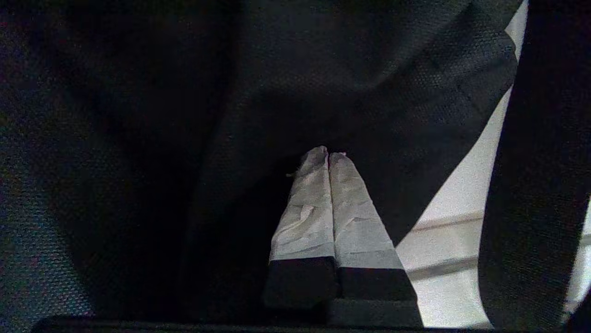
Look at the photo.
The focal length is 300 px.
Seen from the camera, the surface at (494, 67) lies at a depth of 0.186 m.
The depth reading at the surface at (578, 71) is 0.173 m.
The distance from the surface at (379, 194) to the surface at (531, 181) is 0.104 m.
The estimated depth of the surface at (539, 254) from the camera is 0.198 m.
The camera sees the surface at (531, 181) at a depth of 0.200 m.
